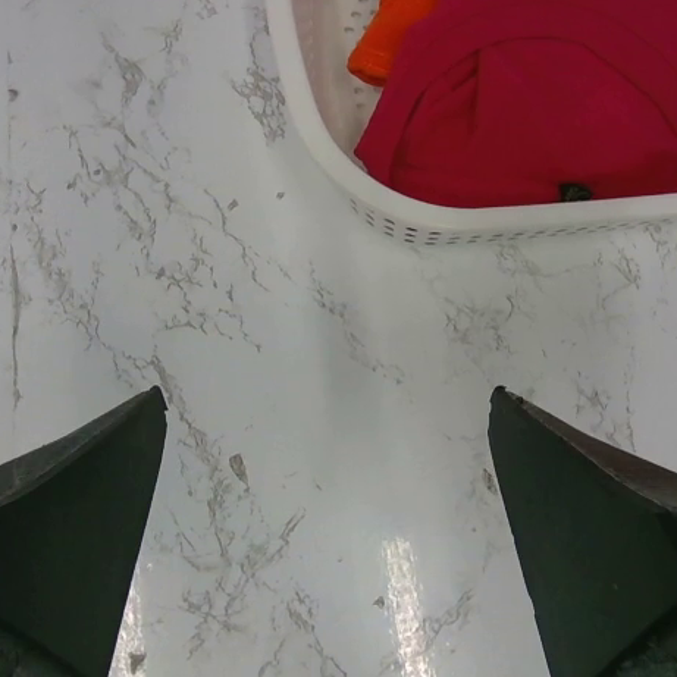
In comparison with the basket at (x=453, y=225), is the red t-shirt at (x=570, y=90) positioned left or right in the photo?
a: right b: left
a
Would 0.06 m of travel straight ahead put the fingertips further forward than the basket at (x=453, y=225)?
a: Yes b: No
b
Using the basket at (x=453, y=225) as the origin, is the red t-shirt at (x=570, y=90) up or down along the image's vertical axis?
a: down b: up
b
